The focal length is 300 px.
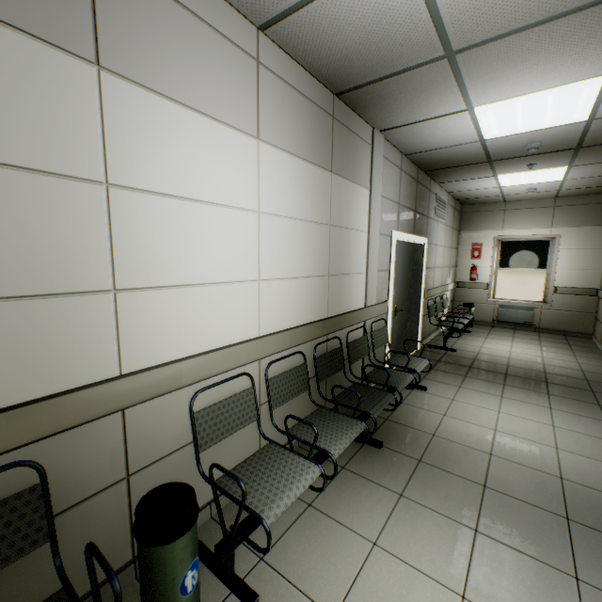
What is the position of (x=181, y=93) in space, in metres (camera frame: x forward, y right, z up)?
(1.65, -0.66, 1.14)

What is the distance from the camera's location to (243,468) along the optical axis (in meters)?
1.89

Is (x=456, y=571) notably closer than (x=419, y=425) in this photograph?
Yes

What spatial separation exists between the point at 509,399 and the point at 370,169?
343 centimetres

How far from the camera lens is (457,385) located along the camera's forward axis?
434cm

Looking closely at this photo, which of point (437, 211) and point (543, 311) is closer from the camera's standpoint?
point (437, 211)

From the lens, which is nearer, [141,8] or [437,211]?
[141,8]

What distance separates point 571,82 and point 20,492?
14.8ft

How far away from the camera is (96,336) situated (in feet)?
4.69

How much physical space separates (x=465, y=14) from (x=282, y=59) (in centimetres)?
122

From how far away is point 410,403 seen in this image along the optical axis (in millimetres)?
3777

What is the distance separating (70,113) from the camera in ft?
4.17

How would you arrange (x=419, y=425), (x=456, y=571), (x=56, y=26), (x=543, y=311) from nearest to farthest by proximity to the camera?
(x=56, y=26), (x=456, y=571), (x=419, y=425), (x=543, y=311)

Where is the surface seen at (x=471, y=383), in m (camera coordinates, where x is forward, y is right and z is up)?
(4.41, 2.50, -1.21)

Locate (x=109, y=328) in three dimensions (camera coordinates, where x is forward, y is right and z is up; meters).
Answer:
(1.47, -0.94, -0.14)

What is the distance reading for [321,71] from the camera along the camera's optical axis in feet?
8.04

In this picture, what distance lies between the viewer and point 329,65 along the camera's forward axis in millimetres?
2377

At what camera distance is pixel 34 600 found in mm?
1332

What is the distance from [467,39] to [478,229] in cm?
717

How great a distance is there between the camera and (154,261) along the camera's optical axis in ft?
5.32

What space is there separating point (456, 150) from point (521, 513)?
4.19m

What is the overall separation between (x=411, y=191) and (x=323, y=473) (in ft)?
14.5

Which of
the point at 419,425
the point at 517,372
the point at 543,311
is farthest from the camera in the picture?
the point at 543,311
